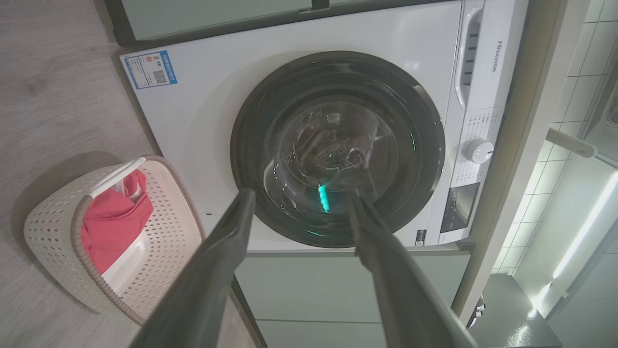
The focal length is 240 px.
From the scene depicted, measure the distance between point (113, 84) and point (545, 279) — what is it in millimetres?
2081

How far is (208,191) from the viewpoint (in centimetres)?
67.5

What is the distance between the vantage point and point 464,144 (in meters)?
0.520

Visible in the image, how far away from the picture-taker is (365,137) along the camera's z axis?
559mm

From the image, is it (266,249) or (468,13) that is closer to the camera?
(468,13)

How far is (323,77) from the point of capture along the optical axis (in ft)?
1.531

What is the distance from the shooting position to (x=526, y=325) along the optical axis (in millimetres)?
1236

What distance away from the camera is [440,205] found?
0.604 m

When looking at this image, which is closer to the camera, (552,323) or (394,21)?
(394,21)

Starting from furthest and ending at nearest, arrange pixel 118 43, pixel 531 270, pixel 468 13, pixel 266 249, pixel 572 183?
pixel 531 270 > pixel 572 183 > pixel 266 249 > pixel 118 43 > pixel 468 13

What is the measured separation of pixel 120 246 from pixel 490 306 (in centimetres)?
180.7

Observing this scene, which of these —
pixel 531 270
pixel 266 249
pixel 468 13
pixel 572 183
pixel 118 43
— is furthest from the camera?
pixel 531 270

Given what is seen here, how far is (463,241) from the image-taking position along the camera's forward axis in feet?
2.278

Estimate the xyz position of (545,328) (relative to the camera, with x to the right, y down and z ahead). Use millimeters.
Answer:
(1303, 894, 1210)

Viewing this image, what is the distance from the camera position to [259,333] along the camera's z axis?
1.098 metres

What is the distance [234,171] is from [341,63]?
1.109ft

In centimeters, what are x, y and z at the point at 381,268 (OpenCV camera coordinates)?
(2.2, 3.1, 7.2)

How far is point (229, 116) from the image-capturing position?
1.806 ft

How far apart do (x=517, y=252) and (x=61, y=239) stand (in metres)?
1.967

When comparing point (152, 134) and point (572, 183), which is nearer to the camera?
point (152, 134)

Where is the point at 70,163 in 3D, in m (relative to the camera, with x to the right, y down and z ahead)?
(-0.446, -0.005, 0.428)

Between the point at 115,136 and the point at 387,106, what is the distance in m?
0.606

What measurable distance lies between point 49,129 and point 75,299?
0.318 meters
